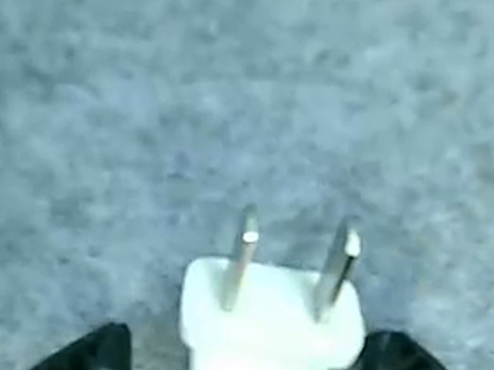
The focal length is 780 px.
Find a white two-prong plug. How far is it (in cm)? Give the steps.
Position in the image: (272, 339)
Edge pixels: (182, 339), (365, 328)
Span in pixels = √((365 - 182)² + (339 - 328)²) = 183 px
Physical span ≈ 2.4 cm
Depth = focal length · physical span / span in pixels = 780 · 2.4 / 183 = 10.2 cm
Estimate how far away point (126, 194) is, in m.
0.099
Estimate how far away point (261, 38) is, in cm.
8.3
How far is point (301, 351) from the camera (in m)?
0.100
